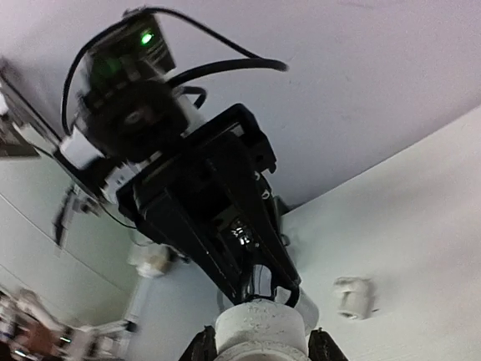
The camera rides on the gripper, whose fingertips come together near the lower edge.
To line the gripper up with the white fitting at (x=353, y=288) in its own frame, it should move 12.3 centimeters to the right and 17.9 centimeters down.
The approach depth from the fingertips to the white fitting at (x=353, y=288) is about 21.1 centimeters.
